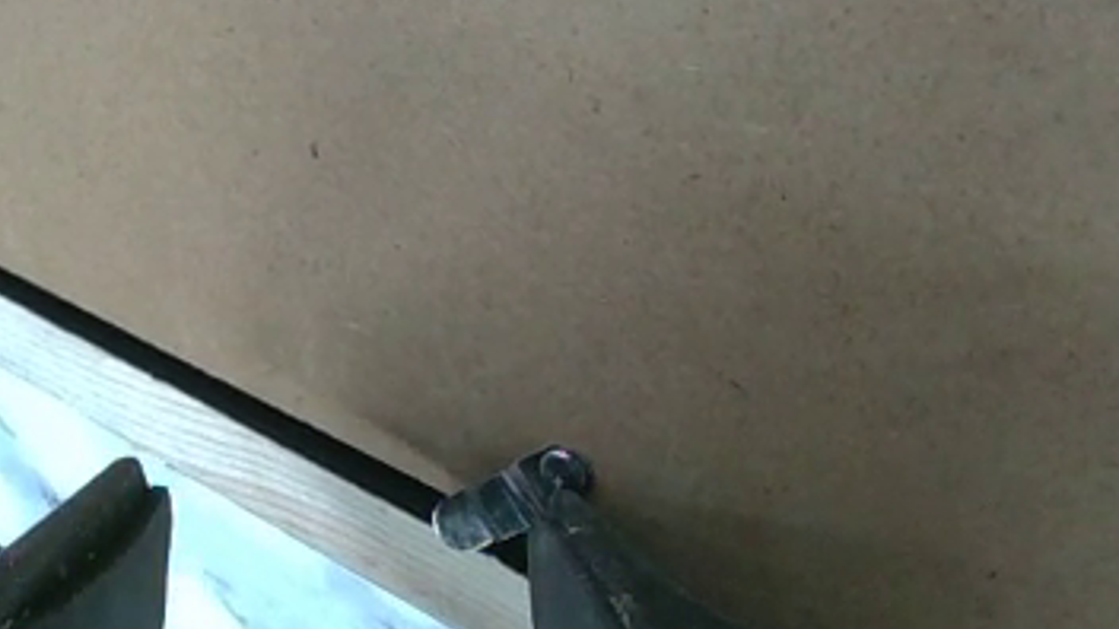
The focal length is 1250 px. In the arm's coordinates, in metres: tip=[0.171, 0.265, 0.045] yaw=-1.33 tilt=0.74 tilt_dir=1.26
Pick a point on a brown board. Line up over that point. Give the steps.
Brown board: pixel (774, 46)
Going straight down, the gripper lands at: (452, 437)
Offset right in the picture ~ 0.037 m
Offset up in the picture ~ 0.058 m
Picture right, in the arm's axes = (cos(yaw), sin(yaw)) = (cos(-1.33), sin(-1.33)) = (0.238, -0.971)
Picture up, in the arm's axes = (-sin(yaw), cos(yaw)) = (0.971, 0.238)
Move = offset right * picture right + offset up * picture up = 0.037 * (0.238, -0.971) + 0.058 * (0.971, 0.238) = (0.065, -0.022) m
Goal = tip + move = (0.171, 0.265) + (0.065, -0.022) = (0.236, 0.243) m
Length of the move = sqrt(0.065**2 + (-0.022)**2) = 0.069 m
Lined up already (within 0.02 m)? 0.069 >= 0.02, so no
